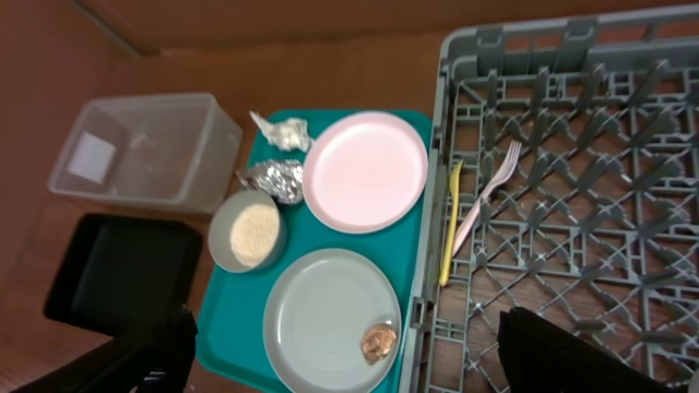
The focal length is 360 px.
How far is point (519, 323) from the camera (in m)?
0.084
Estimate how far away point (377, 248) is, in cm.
47.7
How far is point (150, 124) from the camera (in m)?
0.695
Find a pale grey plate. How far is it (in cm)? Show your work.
Location: (333, 295)
Opposite edges: (264, 320), (400, 320)
Size in pixels = 400 - 264 = 136 px
Physical size ≈ 18.4 cm
Depth = focal length * physical size / size in pixels = 360 * 18.4 / 136 = 48.7 cm
